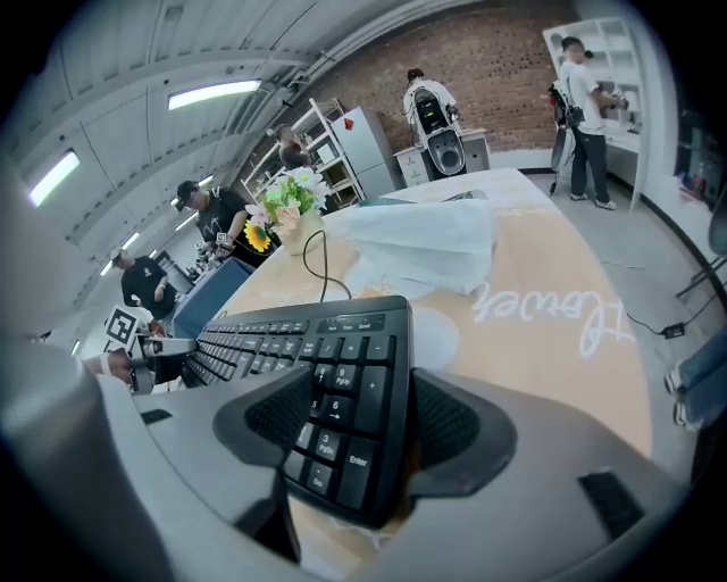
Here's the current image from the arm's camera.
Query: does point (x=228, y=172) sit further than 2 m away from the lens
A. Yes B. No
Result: A.
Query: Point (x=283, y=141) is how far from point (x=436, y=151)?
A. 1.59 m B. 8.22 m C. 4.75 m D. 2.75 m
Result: A.
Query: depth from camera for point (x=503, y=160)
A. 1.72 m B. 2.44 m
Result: A.
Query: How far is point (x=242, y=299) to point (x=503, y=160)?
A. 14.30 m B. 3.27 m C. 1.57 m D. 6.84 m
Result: B.
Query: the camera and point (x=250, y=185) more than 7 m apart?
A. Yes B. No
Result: B.
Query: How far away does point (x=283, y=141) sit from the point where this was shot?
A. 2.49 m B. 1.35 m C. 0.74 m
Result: B.
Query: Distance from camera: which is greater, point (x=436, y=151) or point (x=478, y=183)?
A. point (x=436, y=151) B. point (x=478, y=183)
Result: A.
